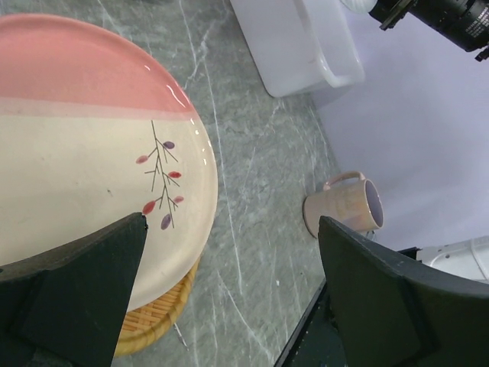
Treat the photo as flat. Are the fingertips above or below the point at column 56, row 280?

The fingertips appear above the point at column 56, row 280 in the photo.

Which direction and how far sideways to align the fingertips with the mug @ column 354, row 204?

Estimate: 18 cm to the right.

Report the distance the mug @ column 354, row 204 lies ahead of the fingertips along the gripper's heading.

Close to 20 cm.

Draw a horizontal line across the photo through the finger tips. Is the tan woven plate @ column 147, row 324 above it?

No.

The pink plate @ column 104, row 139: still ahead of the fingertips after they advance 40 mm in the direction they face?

yes

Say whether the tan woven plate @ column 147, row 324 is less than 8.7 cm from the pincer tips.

no

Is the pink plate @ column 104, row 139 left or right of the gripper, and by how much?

About 10 cm to the left.

